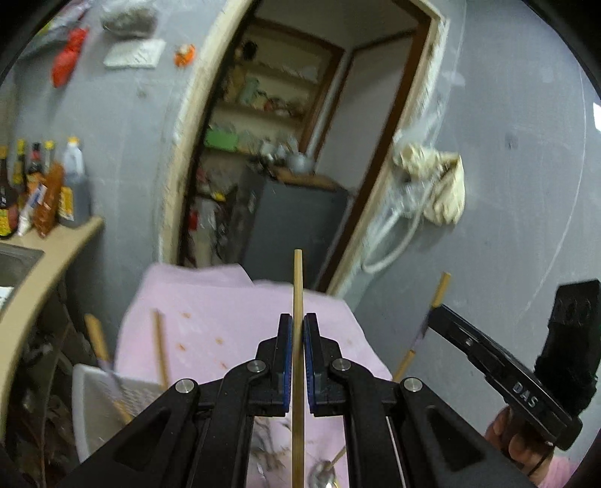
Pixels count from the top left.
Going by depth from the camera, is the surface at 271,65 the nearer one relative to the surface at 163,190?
no

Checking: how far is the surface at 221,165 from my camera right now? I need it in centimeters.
Roughly 174.9 centimetres from the viewpoint.

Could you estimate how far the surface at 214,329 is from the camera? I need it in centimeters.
The camera is 36.6 centimetres from the surface at 214,329.

